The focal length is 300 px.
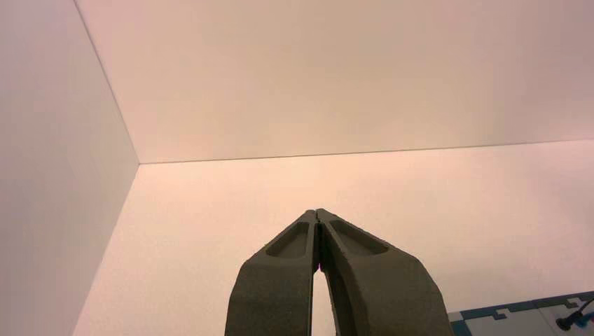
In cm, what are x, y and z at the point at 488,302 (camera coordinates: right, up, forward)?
(29.4, -20.4, 46.0)

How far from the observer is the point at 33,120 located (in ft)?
1.193

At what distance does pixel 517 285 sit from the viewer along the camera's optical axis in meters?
0.478

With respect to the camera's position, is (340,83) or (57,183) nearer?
(57,183)

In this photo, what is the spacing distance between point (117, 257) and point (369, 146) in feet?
1.756

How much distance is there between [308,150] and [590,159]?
0.649 meters

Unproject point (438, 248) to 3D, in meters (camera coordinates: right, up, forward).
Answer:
(0.248, -0.138, 0.526)

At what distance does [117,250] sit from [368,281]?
53.9 centimetres

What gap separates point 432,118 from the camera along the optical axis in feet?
2.145

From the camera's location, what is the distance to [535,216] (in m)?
0.575

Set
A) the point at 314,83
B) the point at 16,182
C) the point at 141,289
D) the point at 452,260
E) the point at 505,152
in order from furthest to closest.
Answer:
the point at 505,152 → the point at 314,83 → the point at 452,260 → the point at 141,289 → the point at 16,182

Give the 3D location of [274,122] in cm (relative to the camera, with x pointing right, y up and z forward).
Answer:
(-4.3, 9.5, 62.2)

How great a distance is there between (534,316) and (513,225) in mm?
241

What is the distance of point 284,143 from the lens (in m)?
0.661

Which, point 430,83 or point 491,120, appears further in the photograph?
point 491,120

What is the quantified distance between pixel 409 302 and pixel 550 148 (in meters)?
0.878

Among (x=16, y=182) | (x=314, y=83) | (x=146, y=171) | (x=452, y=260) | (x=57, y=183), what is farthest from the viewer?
(x=146, y=171)

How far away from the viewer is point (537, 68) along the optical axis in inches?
23.57

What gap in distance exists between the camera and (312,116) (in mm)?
620

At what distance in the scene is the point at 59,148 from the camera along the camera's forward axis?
1.334 ft

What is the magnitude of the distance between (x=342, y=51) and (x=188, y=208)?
0.404 meters

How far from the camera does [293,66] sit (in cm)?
54.8

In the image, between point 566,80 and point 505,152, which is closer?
point 566,80
